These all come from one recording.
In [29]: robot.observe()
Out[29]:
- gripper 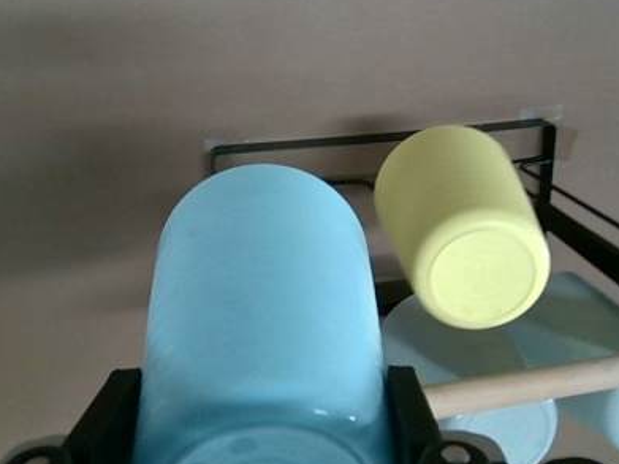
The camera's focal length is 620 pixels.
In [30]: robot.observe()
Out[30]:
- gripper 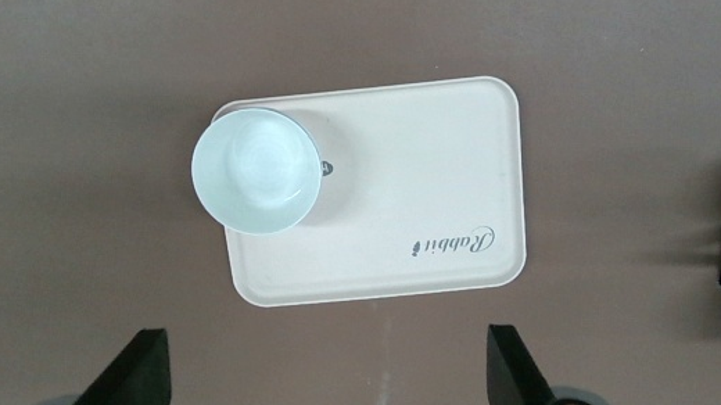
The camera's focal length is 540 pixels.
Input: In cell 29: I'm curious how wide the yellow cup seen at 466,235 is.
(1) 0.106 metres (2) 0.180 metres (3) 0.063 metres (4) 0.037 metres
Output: (3)
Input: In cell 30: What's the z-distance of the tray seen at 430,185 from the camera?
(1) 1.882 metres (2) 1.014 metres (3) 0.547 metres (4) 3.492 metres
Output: (3)
